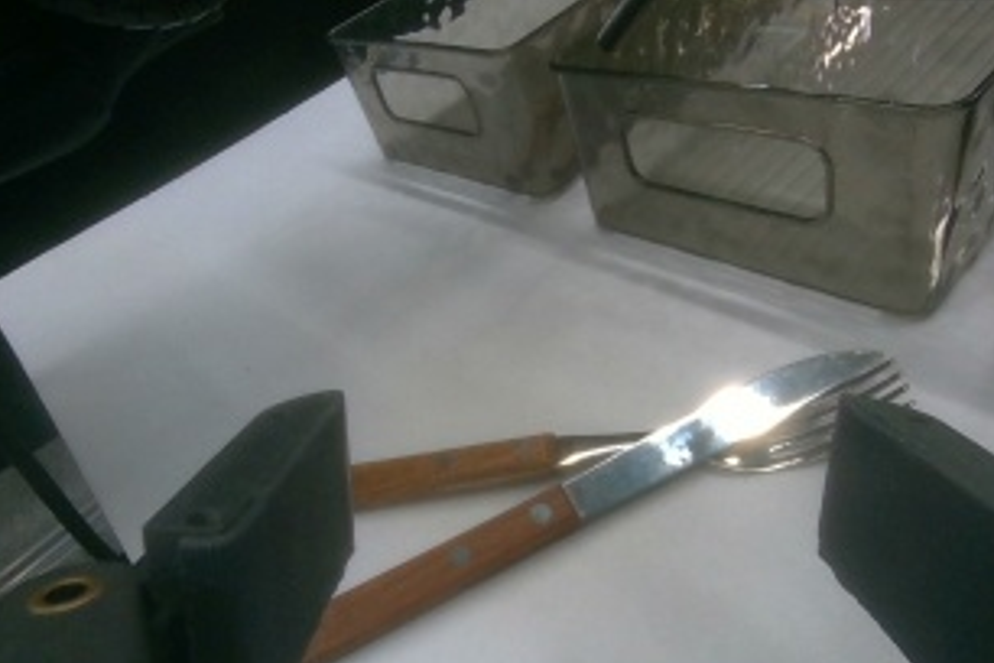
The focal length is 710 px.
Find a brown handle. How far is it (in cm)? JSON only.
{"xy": [469, 557], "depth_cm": 20.8}
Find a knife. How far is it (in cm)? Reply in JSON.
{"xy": [739, 414], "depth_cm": 22.1}
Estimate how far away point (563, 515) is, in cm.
21.0
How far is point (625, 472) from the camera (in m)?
0.216
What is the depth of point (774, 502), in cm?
20.5
